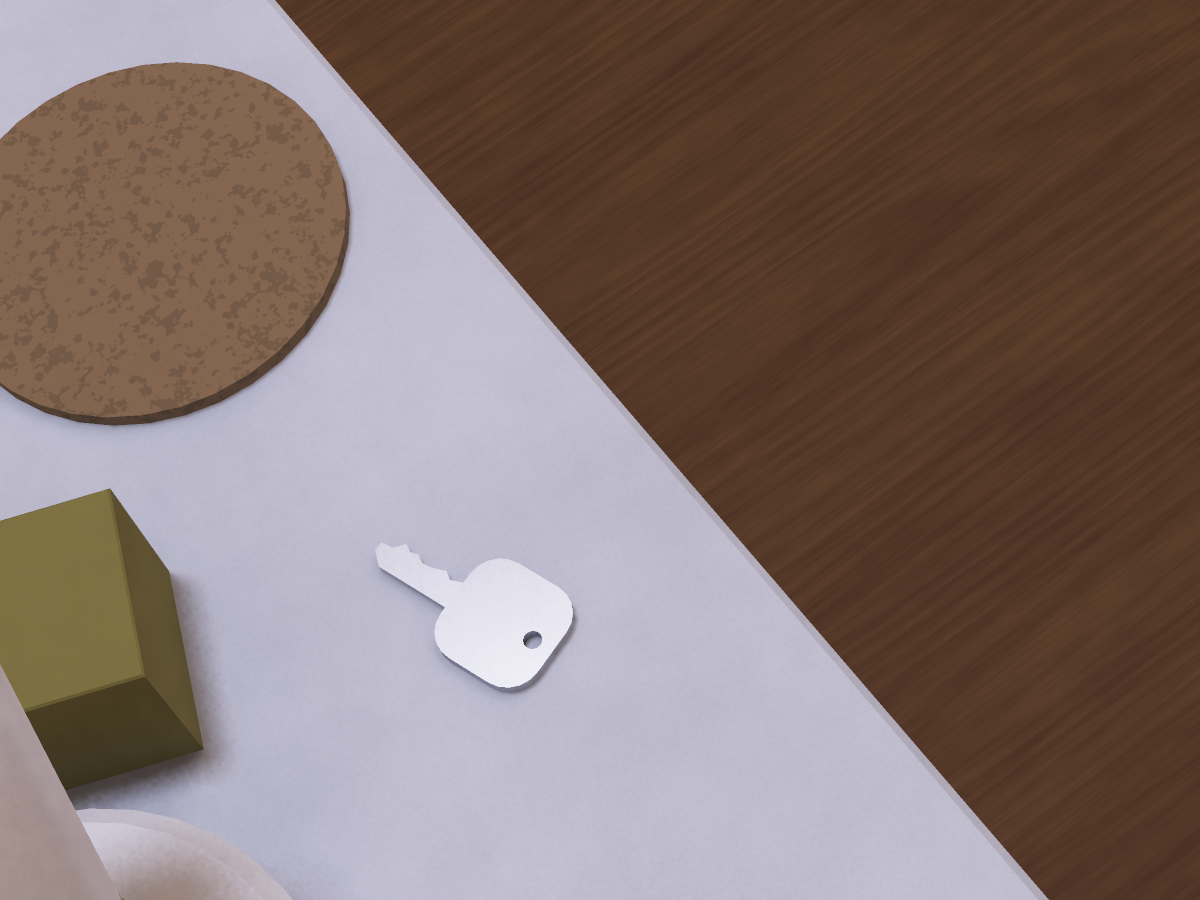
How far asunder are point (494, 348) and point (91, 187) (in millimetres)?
106

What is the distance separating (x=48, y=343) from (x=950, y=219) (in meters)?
1.082

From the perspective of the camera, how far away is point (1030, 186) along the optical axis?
1.573 m

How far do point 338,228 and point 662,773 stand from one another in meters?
0.150

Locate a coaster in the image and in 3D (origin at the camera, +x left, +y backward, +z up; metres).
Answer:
(162, 241), at (0.100, -0.561, 0.048)

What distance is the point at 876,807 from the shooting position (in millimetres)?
483

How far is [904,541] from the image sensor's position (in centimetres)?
147.4

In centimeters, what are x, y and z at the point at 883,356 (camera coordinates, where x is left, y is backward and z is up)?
(-17.7, -153.2, 5.8)

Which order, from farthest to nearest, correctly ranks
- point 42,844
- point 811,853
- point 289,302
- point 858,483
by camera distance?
point 858,483
point 289,302
point 811,853
point 42,844

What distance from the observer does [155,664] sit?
484 millimetres

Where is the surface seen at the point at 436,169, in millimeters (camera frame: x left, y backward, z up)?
(109, -1639, 187)

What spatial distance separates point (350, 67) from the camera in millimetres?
1686

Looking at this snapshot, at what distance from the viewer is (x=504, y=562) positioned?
0.514m

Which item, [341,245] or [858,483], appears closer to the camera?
[341,245]

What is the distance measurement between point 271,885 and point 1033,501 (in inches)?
42.01

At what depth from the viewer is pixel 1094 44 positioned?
1.615 m

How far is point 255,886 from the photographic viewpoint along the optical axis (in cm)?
45.7
